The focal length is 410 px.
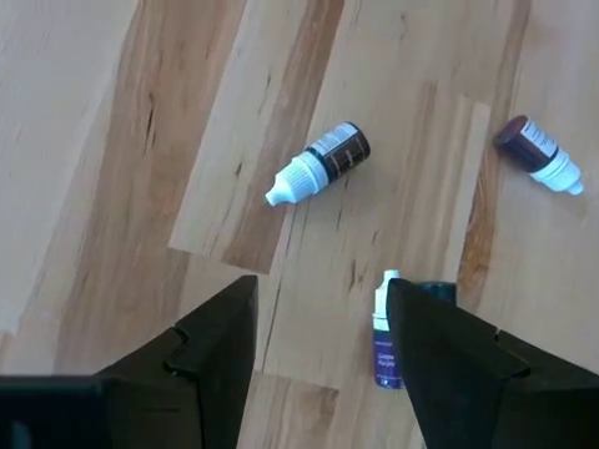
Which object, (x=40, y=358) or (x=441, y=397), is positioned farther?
(x=40, y=358)

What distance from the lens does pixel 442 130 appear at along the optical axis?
0.201 metres

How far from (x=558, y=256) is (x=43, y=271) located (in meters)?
0.239

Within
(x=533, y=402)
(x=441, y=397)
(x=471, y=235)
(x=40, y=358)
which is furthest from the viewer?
(x=471, y=235)

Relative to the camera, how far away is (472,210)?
0.199 meters

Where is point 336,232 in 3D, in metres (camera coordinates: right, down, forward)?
(0.017, 0.004, 0.184)

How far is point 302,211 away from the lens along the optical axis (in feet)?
0.596

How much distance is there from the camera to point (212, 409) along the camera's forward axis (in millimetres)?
64

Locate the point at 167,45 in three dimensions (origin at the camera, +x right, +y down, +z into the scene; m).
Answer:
(-0.058, -0.079, 0.176)

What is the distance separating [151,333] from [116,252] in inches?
1.42

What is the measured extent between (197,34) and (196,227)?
87mm

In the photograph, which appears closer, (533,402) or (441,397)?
(533,402)

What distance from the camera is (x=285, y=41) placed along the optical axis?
0.618 ft

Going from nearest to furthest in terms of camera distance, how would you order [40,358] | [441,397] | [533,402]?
[533,402]
[441,397]
[40,358]

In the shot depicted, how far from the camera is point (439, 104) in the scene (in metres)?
0.202

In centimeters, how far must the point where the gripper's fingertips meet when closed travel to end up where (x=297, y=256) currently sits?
7.0

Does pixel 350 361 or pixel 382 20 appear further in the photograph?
pixel 382 20

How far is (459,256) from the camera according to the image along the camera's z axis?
0.641 ft

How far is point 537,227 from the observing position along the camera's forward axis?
0.206 m

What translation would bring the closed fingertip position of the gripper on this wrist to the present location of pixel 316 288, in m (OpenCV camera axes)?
(-0.001, 0.008, 0.069)

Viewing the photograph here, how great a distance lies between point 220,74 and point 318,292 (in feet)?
0.350

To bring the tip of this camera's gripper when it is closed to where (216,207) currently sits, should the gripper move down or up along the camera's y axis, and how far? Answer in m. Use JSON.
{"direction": "up", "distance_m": 0.027}

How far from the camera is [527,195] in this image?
20.7 cm

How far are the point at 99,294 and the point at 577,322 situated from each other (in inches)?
8.94

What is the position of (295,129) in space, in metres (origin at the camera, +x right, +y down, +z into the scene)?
(-0.002, -0.043, 0.185)

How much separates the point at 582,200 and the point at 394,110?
11.3 centimetres

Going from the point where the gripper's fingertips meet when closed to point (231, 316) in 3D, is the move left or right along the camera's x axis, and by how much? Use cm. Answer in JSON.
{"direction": "left", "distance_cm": 2.2}
